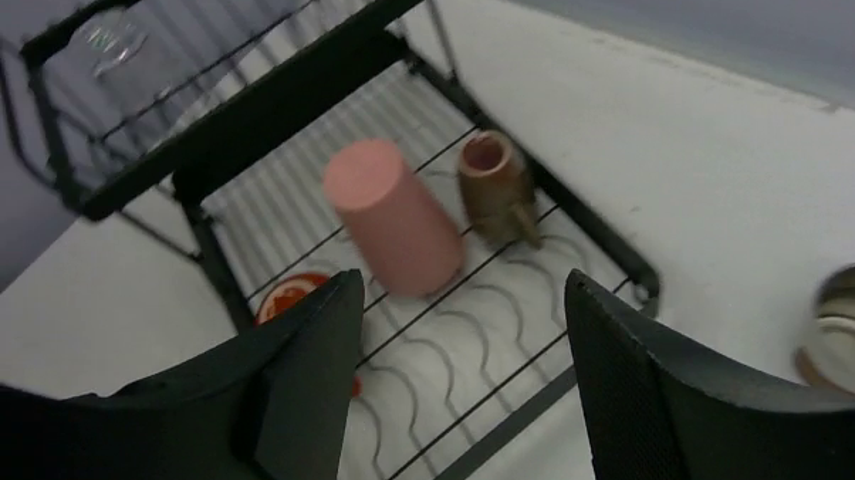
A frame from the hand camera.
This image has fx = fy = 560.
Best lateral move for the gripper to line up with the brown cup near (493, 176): right.
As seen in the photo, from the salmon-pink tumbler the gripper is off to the right.
